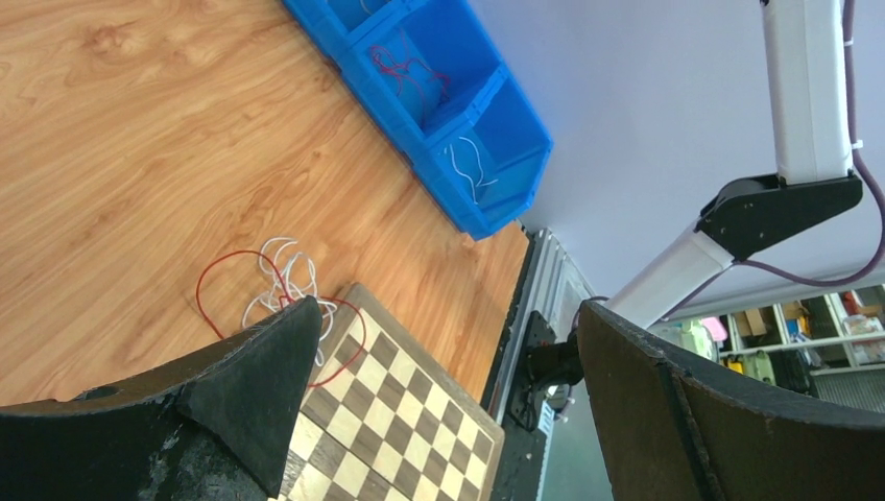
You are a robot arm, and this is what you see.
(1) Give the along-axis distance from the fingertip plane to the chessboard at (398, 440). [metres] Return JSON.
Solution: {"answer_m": 0.059}
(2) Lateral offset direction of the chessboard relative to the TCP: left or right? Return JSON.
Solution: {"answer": "left"}
